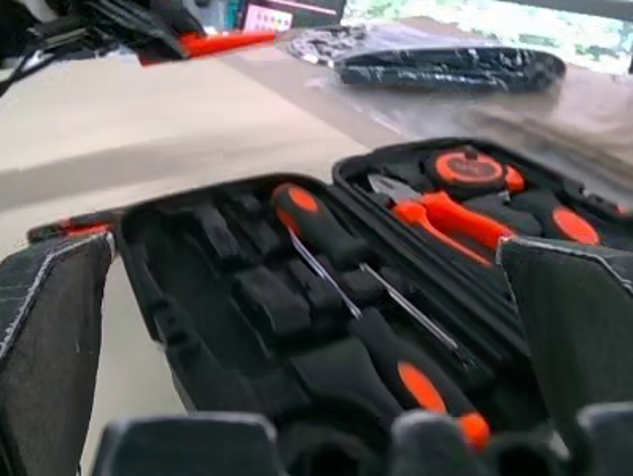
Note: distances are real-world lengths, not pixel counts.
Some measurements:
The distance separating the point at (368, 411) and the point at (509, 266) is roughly 162 mm.
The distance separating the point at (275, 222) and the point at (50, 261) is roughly 315 mm.
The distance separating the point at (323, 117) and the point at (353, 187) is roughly 215 mm.
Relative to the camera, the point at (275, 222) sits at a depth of 391 mm.
